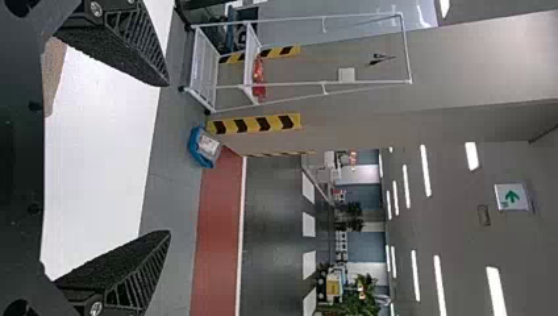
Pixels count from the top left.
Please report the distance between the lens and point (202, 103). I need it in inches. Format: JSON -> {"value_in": 91}
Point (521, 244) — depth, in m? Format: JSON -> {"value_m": 2.69}
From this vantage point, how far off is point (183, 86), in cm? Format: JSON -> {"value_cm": 203}
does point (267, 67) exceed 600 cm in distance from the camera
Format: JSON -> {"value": false}
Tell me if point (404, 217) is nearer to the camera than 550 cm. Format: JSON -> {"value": false}
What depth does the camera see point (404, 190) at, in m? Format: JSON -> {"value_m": 8.68}
